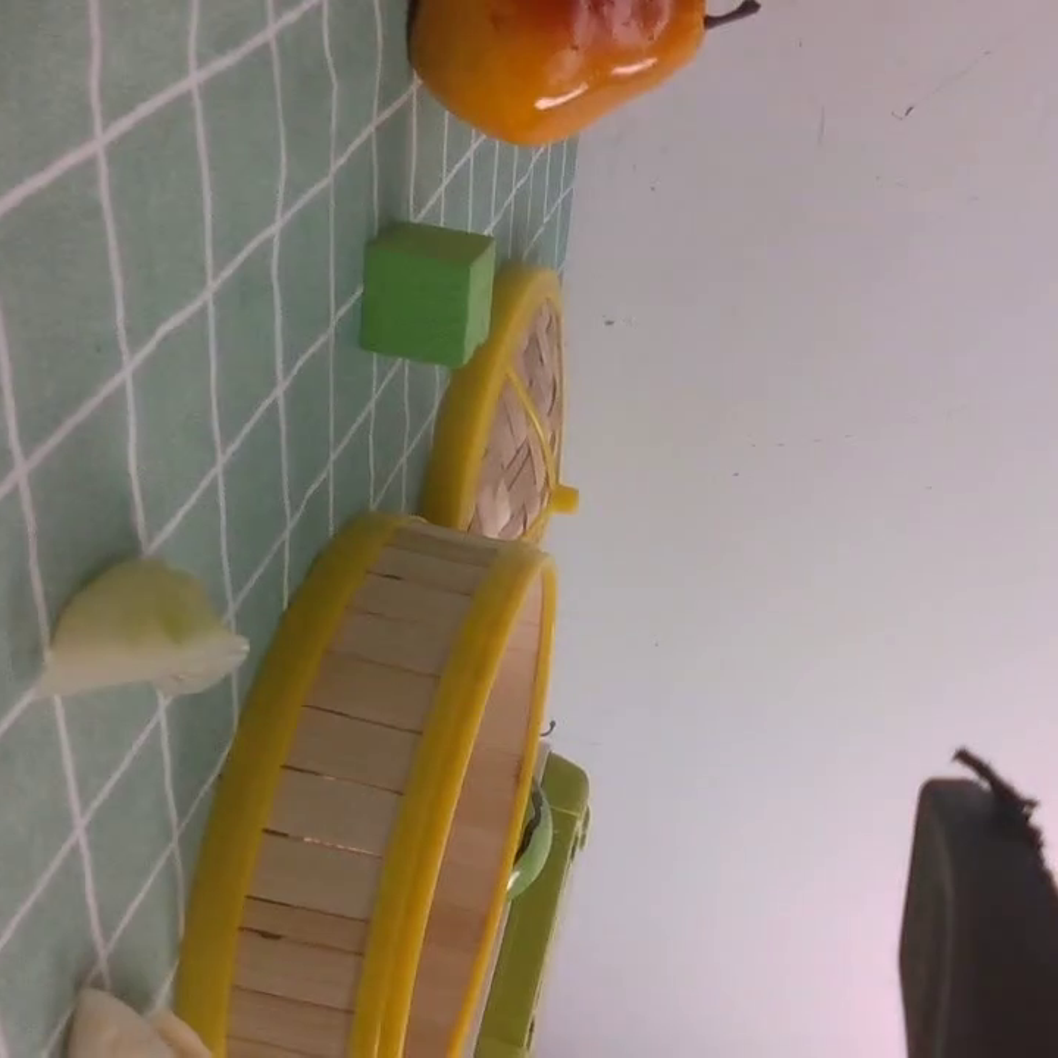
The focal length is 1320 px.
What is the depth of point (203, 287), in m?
0.327
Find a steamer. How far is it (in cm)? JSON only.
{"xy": [368, 794], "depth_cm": 40.7}
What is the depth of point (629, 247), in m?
0.793
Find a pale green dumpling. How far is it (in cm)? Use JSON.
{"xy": [140, 632], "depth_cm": 30.0}
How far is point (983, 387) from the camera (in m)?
0.795
